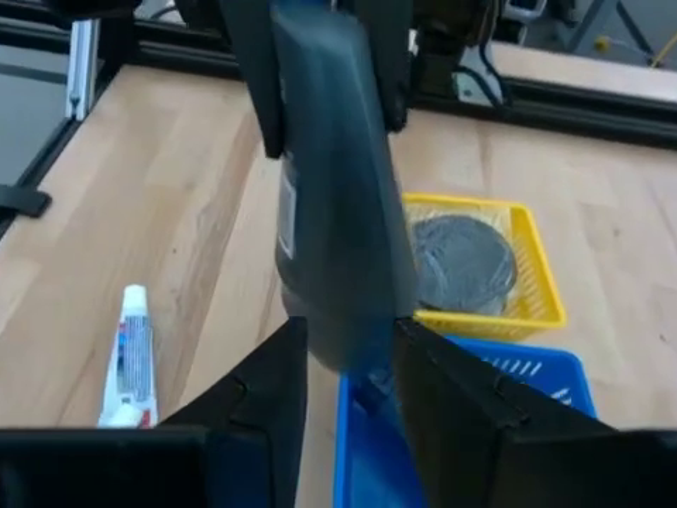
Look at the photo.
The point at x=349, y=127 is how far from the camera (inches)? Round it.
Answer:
4in.
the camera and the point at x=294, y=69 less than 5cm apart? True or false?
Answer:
False.
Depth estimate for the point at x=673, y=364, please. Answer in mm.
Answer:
378mm.
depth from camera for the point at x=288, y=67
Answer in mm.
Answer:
94mm.
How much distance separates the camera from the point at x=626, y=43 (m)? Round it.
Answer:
2.74m.
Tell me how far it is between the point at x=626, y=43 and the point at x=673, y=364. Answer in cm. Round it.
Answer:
302cm.
